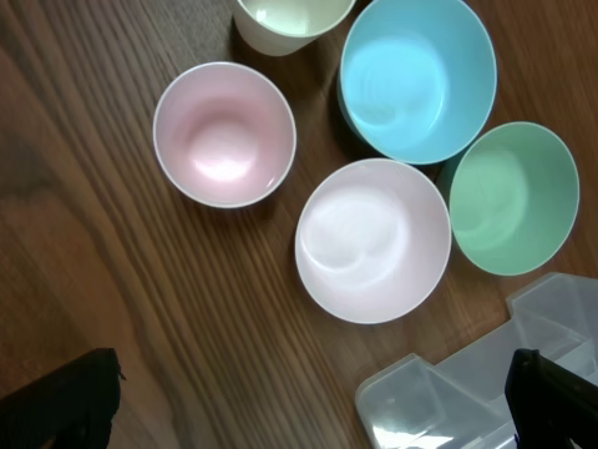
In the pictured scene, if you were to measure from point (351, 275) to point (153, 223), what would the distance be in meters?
0.158

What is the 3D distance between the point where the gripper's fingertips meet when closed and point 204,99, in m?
0.220

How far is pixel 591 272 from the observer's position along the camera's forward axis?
38.9 centimetres

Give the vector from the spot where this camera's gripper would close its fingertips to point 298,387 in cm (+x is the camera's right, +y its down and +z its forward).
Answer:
(-0.3, 10.3, 24.4)

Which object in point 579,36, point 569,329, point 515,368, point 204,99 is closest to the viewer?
point 515,368

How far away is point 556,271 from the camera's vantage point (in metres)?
0.379

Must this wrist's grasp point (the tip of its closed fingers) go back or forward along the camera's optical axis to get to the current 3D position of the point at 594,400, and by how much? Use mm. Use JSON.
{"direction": "back", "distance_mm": 29}

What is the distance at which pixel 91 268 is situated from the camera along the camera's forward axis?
11.61 inches

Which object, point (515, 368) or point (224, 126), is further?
point (224, 126)

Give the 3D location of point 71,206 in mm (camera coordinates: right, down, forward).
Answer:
(-158, -13, 286)

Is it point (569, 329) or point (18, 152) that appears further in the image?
point (569, 329)

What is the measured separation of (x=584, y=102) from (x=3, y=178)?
478 millimetres

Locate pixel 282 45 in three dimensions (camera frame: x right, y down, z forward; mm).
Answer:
(-10, -113, 257)

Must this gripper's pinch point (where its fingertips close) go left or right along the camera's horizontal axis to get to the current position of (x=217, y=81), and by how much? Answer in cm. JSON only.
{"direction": "left", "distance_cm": 5.2}

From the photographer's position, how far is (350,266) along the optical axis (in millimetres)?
331

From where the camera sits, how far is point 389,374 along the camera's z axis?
0.348 meters

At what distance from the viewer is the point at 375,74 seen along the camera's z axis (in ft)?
1.029

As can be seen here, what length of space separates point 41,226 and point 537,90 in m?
0.413

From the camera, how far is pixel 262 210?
31.3 cm

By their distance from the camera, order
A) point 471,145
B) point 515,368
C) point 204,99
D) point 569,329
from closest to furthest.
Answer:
point 515,368
point 204,99
point 471,145
point 569,329

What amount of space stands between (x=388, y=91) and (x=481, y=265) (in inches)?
6.26

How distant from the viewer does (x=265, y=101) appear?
0.799ft

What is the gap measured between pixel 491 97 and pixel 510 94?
0.074 metres

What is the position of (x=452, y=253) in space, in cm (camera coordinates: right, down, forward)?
(13.6, 2.6, 35.1)

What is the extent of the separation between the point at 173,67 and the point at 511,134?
0.857 ft

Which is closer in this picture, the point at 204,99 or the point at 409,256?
the point at 204,99

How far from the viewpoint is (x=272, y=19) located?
293 millimetres
